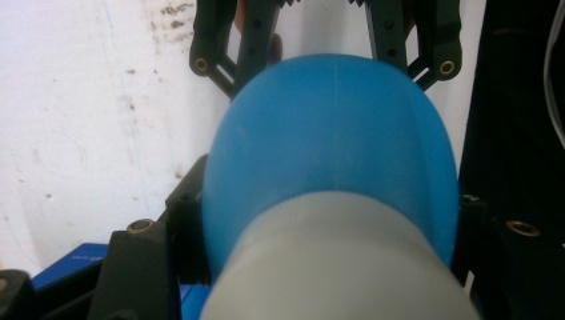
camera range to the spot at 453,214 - 3.2 inches
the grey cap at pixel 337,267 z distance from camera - 2.1 inches
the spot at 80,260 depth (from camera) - 11.5 inches
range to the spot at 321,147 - 3.1 inches
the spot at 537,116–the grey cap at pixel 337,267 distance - 15.2 inches
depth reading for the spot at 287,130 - 3.2 inches
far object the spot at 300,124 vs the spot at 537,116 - The spot at 537,116
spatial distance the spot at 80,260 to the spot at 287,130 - 12.4 inches
